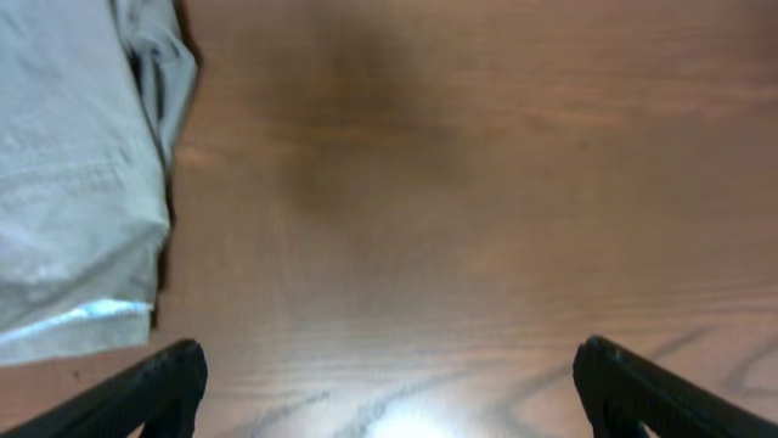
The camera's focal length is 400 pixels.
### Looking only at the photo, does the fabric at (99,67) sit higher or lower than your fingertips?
higher

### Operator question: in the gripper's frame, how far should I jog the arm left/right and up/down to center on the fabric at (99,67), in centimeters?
19.5cm left / 4.9cm up

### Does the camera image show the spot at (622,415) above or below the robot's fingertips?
below

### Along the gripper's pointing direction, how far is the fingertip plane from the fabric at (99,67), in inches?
8.1in

